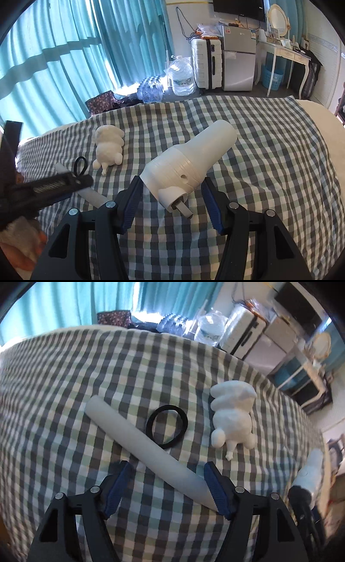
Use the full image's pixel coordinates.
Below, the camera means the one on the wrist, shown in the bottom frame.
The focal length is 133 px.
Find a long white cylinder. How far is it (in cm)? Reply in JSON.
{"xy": [138, 441], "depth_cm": 10.7}
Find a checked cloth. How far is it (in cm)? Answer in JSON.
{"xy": [64, 389], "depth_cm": 11.5}
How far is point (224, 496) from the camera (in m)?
0.069
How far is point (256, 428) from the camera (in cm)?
14.6
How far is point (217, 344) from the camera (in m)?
1.121
